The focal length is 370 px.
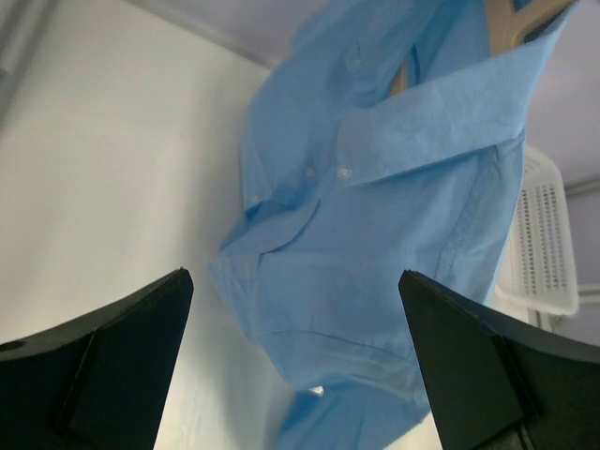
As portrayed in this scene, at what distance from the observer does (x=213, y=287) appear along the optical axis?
50.6cm

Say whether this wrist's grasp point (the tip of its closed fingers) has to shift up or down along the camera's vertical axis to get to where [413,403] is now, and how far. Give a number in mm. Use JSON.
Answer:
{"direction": "down", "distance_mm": 79}

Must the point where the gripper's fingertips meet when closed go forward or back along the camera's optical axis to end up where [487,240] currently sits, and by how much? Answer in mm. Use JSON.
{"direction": "forward", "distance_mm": 40}

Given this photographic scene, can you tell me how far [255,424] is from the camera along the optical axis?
0.49m

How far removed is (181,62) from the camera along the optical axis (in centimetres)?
57.6

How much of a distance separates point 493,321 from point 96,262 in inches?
18.52

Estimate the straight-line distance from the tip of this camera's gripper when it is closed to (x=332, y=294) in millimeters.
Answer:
108

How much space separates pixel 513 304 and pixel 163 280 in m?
0.85

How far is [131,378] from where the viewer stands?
0.10m

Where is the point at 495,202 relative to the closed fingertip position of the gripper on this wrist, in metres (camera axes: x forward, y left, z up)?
(0.043, -0.105, 0.033)

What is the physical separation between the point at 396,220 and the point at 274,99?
0.27m

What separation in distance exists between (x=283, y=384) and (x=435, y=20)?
18.50 inches

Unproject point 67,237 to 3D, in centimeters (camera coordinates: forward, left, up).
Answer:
(44.4, 28.6, -1.1)

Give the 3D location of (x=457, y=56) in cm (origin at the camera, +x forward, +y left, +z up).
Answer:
(27.5, -11.8, 13.0)

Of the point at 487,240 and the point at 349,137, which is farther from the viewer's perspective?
the point at 349,137

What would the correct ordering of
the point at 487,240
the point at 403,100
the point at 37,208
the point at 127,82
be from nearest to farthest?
the point at 487,240
the point at 403,100
the point at 37,208
the point at 127,82

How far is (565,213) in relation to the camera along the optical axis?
2.583ft

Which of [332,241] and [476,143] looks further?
[332,241]

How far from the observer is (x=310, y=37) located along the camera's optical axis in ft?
1.29

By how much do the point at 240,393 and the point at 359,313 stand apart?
0.33 metres

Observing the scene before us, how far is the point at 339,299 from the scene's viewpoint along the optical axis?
0.802 ft

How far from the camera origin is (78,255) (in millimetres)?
443

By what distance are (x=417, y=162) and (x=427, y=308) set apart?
0.13 meters

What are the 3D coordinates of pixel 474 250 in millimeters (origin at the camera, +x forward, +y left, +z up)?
(191, -91, -12)

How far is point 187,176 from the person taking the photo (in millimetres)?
532

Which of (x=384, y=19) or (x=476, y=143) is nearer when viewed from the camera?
(x=476, y=143)

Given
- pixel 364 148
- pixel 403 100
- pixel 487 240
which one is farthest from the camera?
pixel 364 148
